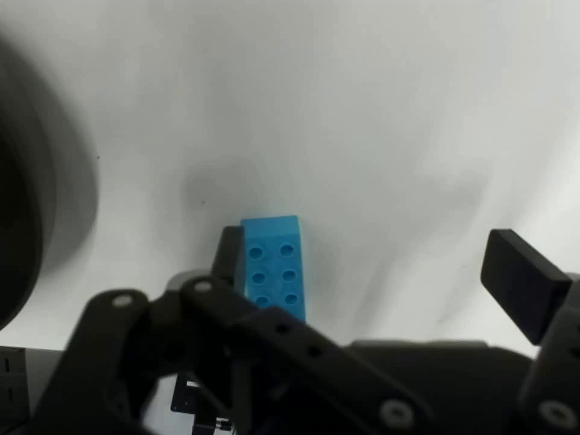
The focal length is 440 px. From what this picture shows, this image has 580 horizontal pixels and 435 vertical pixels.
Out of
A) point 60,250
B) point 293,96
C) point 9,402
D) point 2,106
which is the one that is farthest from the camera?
point 9,402

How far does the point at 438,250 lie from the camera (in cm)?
25.4

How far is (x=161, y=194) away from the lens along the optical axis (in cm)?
23.4

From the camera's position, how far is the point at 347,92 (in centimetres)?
21.2

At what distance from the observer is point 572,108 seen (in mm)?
220

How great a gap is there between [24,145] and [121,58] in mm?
69

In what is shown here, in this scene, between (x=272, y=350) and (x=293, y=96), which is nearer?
(x=272, y=350)

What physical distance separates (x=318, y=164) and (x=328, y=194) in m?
0.02

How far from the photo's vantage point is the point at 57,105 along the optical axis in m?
0.21

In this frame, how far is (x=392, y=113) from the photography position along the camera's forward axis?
0.714 ft

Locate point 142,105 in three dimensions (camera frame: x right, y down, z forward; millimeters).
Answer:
(-71, -54, 212)

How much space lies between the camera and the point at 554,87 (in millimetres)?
215

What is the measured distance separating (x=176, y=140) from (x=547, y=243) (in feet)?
0.69

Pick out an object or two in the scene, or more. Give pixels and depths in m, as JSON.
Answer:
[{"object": "blue rectangular plastic brick", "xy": [275, 266], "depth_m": 0.212}]

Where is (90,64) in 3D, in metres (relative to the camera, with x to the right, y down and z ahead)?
(-0.092, -0.070, 0.203)

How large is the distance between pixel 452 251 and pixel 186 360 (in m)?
0.18

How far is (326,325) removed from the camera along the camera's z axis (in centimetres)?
27.6

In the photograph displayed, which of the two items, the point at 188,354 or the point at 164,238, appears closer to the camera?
the point at 188,354
